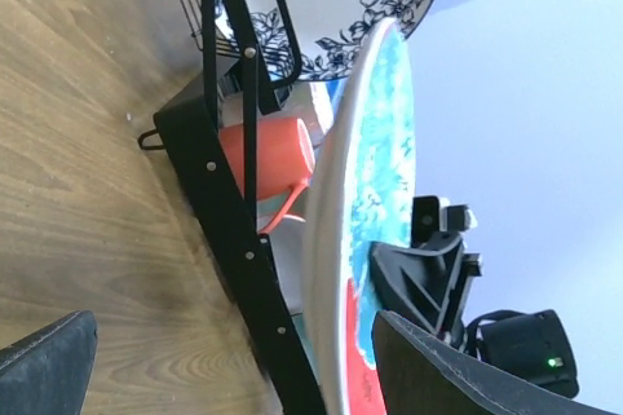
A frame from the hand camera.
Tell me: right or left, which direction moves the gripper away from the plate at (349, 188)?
left
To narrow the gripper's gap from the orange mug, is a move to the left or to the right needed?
right
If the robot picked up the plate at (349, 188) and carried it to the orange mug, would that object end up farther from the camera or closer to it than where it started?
farther
